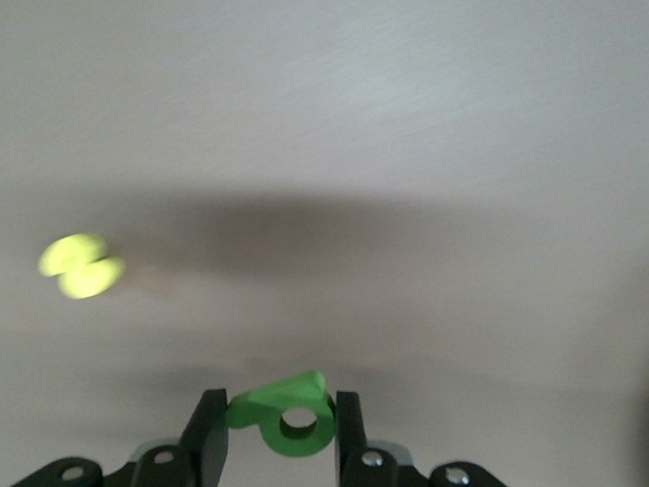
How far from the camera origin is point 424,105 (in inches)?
7.12

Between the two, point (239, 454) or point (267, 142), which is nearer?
point (267, 142)

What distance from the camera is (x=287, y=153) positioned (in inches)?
7.27

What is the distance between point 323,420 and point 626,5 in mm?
177

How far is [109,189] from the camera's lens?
0.188 metres

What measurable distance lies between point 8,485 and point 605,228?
10.74 inches

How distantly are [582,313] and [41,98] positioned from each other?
0.739 feet

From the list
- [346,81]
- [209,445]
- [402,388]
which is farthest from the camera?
[402,388]

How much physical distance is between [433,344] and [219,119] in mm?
121

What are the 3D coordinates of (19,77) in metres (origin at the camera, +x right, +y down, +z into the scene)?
(-0.115, -0.063, 0.181)

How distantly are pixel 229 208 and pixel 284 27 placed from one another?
0.070m

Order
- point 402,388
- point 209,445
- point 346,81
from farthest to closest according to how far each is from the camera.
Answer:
point 402,388 > point 346,81 > point 209,445

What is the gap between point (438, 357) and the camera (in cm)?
19.8

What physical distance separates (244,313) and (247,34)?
10.6 cm

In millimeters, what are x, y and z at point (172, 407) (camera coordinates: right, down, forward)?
(-64, 69, 204)

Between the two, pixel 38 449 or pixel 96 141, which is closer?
pixel 96 141

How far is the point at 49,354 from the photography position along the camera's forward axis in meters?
0.201

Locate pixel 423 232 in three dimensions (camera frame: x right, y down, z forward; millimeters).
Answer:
(38, -4, 189)

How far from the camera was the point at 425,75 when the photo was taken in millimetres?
179

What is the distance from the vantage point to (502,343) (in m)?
0.196

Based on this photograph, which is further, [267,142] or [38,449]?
[38,449]

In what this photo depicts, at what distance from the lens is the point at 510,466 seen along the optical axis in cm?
20.5

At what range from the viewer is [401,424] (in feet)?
0.667
